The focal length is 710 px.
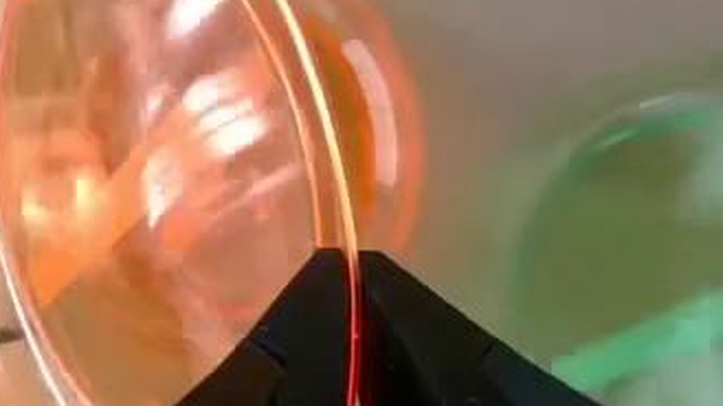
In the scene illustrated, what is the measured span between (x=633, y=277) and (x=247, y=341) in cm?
18.4

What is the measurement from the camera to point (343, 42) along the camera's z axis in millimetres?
257

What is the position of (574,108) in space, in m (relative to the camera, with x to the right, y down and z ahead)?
(0.068, -0.031, 0.235)

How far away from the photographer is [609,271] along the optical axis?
0.765 feet

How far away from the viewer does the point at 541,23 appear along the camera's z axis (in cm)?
23.7

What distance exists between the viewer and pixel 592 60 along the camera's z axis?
0.23m

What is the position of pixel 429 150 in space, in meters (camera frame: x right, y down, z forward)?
(0.023, -0.019, 0.249)

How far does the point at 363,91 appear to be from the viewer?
25.6 cm

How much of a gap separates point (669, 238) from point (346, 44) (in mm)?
124

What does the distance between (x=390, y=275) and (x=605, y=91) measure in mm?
161

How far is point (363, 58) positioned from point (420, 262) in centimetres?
7.5

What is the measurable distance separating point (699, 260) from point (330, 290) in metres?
0.17

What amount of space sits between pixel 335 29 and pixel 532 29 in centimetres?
6.9

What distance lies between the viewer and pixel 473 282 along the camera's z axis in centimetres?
24.5

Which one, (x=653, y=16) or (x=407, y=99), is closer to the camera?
(x=653, y=16)

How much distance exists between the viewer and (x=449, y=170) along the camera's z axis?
9.73 inches

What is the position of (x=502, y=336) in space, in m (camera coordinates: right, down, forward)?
(0.045, 0.043, 0.242)

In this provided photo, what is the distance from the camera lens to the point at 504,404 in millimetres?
64

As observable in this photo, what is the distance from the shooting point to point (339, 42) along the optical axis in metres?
0.26
